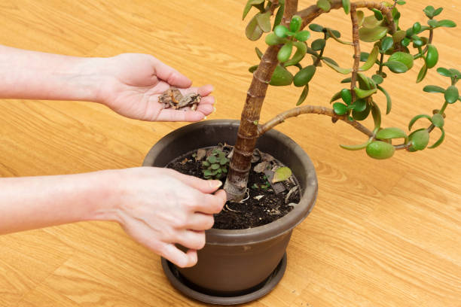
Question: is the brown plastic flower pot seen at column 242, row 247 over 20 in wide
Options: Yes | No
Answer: No

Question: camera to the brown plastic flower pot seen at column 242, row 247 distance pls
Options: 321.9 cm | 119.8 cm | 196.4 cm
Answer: 119.8 cm

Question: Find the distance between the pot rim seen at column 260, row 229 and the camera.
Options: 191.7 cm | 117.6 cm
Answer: 117.6 cm

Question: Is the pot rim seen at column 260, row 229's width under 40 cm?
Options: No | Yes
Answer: Yes

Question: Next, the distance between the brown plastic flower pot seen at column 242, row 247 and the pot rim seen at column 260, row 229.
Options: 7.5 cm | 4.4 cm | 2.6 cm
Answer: 4.4 cm

